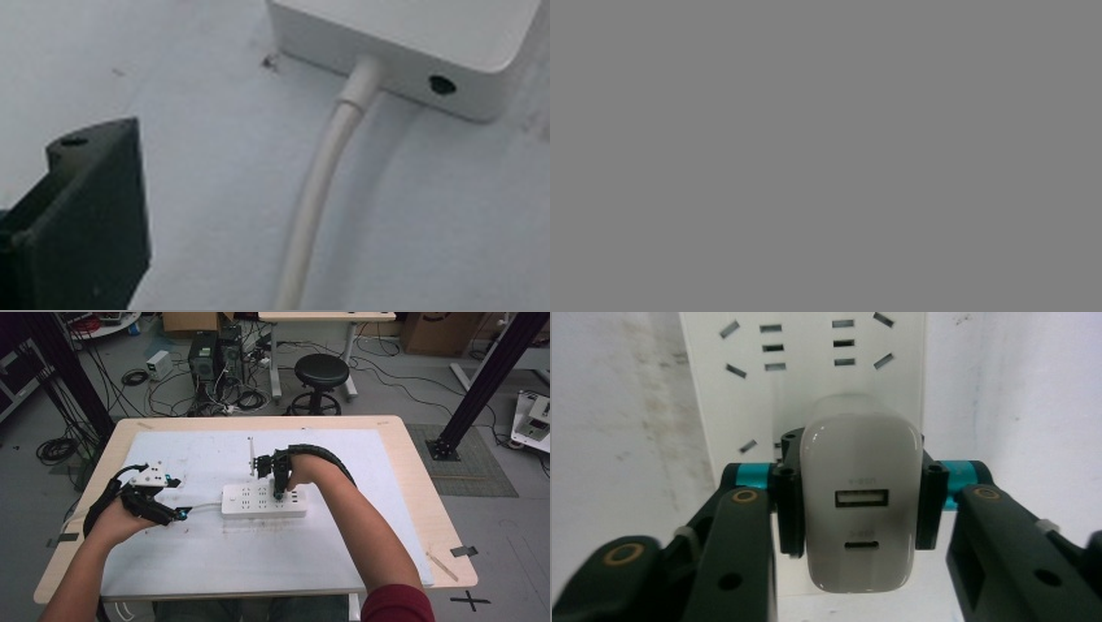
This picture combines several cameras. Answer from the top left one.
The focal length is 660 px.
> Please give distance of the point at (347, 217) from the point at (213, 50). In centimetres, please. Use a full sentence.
The actual distance between the point at (347, 217) and the point at (213, 50) is close to 8 centimetres.
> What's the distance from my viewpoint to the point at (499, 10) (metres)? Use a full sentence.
Seen from the camera, the point at (499, 10) lies at a depth of 0.20 metres.
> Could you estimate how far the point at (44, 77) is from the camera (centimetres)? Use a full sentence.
The camera sees the point at (44, 77) at a depth of 26 centimetres.
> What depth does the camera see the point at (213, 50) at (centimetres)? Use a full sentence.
The distance from the camera to the point at (213, 50) is 25 centimetres.
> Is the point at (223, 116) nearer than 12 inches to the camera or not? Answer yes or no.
yes
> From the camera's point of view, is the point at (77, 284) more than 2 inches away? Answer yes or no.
yes
